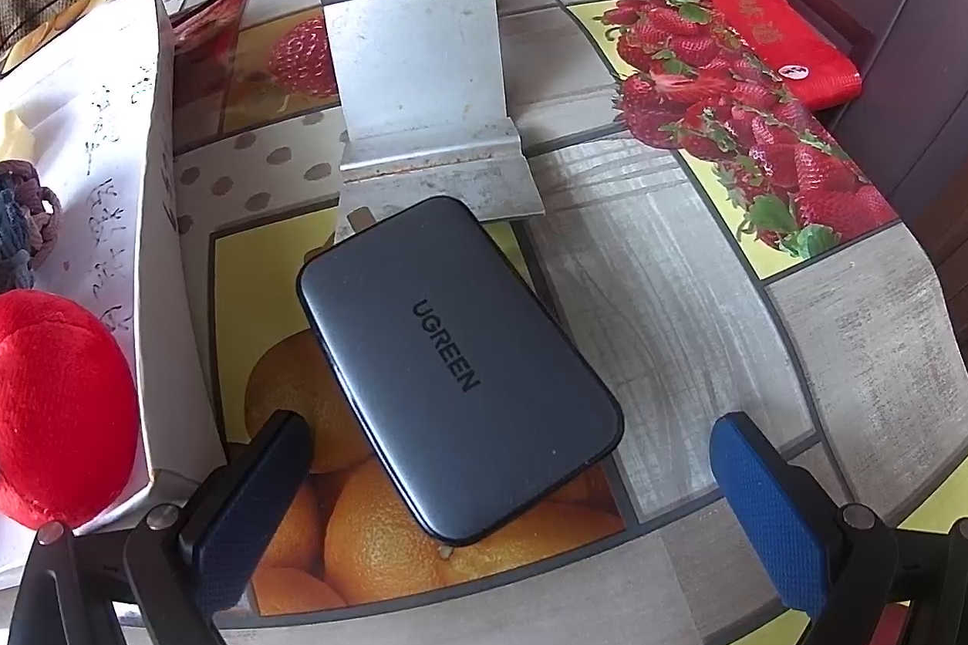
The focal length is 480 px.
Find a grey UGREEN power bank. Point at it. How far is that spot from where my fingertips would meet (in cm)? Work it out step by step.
Where the fingertips would meet: at (515, 408), depth ≈ 12.9 cm
Grey UGREEN power bank: at (458, 365), depth ≈ 8.2 cm
Forward = object depth − fingertip depth = 8.2 − 12.9 = -4.7 cm
Right of the fingertips ≈ -1.0 cm
Down from the fingertips ≈ -2.1 cm
Total distance = √(forward² + right² + down²) = √((-4.7)² + (-1.0)² + (-2.1)²) = 5.2 cm
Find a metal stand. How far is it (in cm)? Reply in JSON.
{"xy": [416, 64], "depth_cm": 13.6}
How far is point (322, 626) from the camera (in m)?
0.083
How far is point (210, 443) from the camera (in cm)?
9.6
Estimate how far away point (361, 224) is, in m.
0.109
